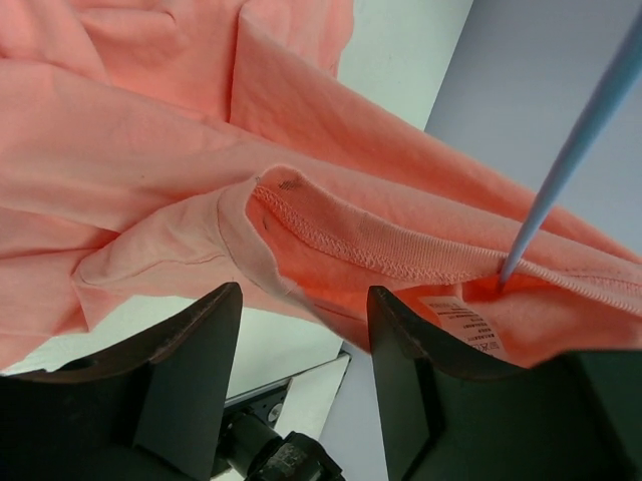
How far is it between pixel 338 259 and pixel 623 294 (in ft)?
0.346

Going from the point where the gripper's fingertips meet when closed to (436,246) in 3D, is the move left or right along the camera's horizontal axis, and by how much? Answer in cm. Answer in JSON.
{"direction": "right", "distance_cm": 5.2}

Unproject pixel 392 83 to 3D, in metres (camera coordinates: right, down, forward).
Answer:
(0.099, -0.213, 0.511)

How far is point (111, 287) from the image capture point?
0.767ft

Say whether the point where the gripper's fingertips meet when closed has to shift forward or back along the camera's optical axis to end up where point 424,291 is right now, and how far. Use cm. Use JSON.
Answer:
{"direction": "forward", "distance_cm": 1.9}

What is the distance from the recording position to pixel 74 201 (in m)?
0.216

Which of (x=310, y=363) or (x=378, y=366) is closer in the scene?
(x=378, y=366)

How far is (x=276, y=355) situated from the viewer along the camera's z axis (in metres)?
0.531

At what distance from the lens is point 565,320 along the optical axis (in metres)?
0.150

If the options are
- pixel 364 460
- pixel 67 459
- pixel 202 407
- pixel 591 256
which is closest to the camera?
pixel 67 459

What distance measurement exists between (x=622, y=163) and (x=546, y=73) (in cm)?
17.6

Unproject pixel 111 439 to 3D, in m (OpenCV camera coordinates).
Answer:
(-0.032, 0.030, 0.060)

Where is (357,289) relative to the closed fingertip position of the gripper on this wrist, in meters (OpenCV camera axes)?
(0.023, 0.002, 0.022)

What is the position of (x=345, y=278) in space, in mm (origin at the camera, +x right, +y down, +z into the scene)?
(12, 14, 172)

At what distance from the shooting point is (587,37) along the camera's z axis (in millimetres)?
571

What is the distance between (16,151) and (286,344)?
40.9cm

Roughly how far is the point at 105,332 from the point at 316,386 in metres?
0.434

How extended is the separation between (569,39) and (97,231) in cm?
68.8

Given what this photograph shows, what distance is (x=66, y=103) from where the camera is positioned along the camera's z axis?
0.200 m

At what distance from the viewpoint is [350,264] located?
0.168 m

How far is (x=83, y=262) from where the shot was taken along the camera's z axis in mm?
230

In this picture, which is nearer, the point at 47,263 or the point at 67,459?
the point at 67,459

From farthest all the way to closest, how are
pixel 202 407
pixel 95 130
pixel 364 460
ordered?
pixel 364 460 → pixel 95 130 → pixel 202 407

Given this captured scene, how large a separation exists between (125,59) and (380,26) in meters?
0.321

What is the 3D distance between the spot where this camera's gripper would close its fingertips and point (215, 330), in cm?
4.2

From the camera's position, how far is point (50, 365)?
0.919 feet
